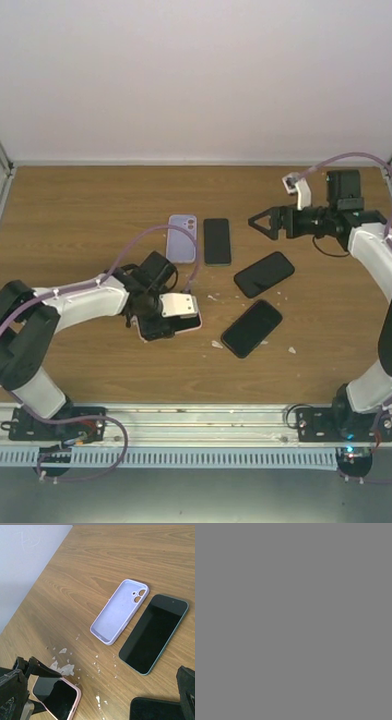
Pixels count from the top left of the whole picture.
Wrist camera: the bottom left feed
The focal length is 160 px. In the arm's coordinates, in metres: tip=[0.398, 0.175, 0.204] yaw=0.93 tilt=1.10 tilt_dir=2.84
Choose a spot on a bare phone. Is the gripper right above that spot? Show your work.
Bare phone: pixel (153, 632)
Going straight down, the gripper lands at: (172, 699)
Error right in the image: about -0.008 m
Error up in the image: about 0.109 m
Image right, in the arm's axes = (cos(yaw), sin(yaw)) = (cos(0.93), sin(0.93)) = (0.598, 0.802)
Image up, in the arm's axes = (-sin(yaw), cos(yaw)) = (-0.802, 0.598)
Move = error right * image right + error up * image up = -0.008 * (0.598, 0.802) + 0.109 * (-0.802, 0.598) = (-0.092, 0.059) m
Target = tip + move = (0.398, 0.175) + (-0.092, 0.059) = (0.306, 0.234) m
Distance to move = sqrt((-0.092)^2 + 0.059^2) = 0.109 m
Lined up (within 0.02 m)? 0.109 >= 0.02, so no
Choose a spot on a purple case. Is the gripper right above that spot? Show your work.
Purple case: pixel (120, 611)
Going straight down, the gripper lands at: (172, 699)
Error right in the image: about -0.070 m
Error up in the image: about 0.181 m
Image right, in the arm's axes = (cos(yaw), sin(yaw)) = (cos(0.93), sin(0.93)) = (0.598, 0.802)
Image up, in the arm's axes = (-sin(yaw), cos(yaw)) = (-0.802, 0.598)
Move = error right * image right + error up * image up = -0.070 * (0.598, 0.802) + 0.181 * (-0.802, 0.598) = (-0.187, 0.052) m
Target = tip + move = (0.398, 0.175) + (-0.187, 0.052) = (0.211, 0.227) m
Distance to move = sqrt((-0.187)^2 + 0.052^2) = 0.194 m
Lined up (within 0.02 m)? 0.194 >= 0.02, so no
